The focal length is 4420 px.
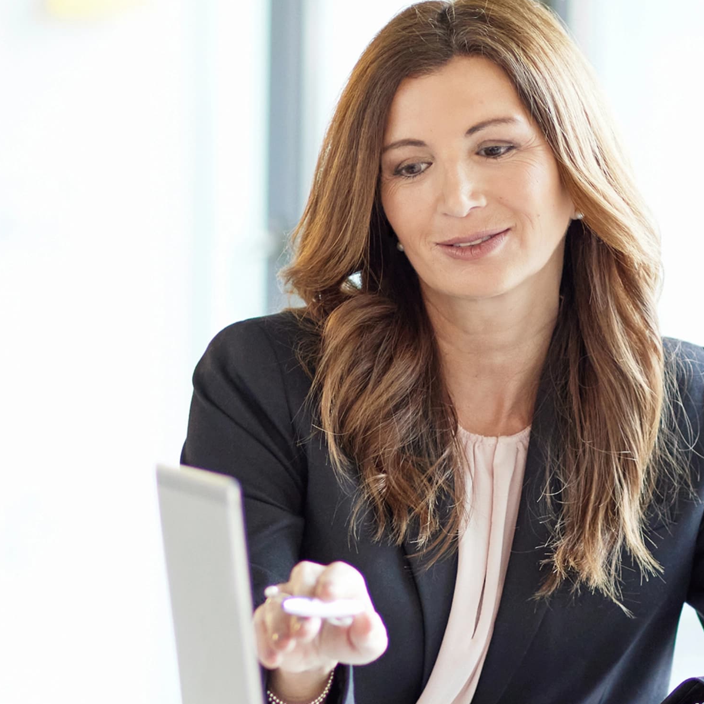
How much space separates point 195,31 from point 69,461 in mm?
847

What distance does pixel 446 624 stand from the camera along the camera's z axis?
4150 mm

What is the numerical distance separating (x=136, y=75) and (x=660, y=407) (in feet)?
11.4

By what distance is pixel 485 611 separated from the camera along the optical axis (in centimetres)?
416

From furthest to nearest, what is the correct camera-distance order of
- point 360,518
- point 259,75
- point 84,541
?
point 259,75 → point 84,541 → point 360,518

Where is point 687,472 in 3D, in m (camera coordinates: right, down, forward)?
(0.33, 0.12, 4.31)

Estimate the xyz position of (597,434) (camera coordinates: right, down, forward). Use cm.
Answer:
(24, 8, 426)

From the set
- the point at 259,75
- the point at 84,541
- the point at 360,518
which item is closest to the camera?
the point at 360,518

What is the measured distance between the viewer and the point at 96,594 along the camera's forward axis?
7.52 metres

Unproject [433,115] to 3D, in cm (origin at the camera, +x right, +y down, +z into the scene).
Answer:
(8, -23, 427)

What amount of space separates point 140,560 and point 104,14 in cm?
94

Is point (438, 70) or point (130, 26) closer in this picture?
point (438, 70)

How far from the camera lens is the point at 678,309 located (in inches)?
306

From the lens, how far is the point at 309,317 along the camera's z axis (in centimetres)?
438

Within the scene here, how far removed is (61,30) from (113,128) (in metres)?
0.19

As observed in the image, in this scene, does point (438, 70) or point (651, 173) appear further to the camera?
point (651, 173)

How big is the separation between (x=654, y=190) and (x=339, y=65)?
123 centimetres

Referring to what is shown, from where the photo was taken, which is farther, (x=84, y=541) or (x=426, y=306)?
(x=84, y=541)

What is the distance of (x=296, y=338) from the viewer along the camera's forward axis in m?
4.32

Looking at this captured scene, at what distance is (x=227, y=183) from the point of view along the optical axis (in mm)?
8836

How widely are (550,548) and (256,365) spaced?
0.33 metres

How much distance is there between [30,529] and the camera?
24.5 ft

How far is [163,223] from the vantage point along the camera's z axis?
303 inches
